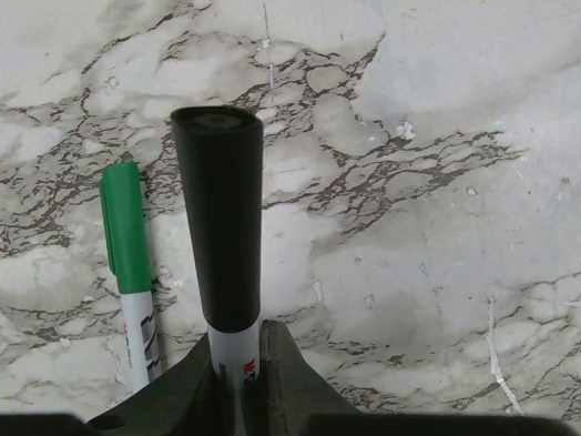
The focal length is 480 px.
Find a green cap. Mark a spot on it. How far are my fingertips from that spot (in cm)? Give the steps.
Where the fingertips would meet: pixel (246, 331), depth ~ 14.9 cm
Green cap: pixel (120, 192), depth ~ 15.3 cm
Ahead = object depth - fingertip depth = 15.3 - 14.9 = 0.4 cm
Right of the fingertips ~ -4.1 cm
Down from the fingertips ~ -4.4 cm
Total distance = sqrt(ahead**2 + right**2 + down**2) = sqrt(0.4**2 + (-4.1)**2 + (-4.4)**2) = 6.0 cm
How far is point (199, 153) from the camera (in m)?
0.069
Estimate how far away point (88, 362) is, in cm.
16.7
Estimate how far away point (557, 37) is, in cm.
15.1
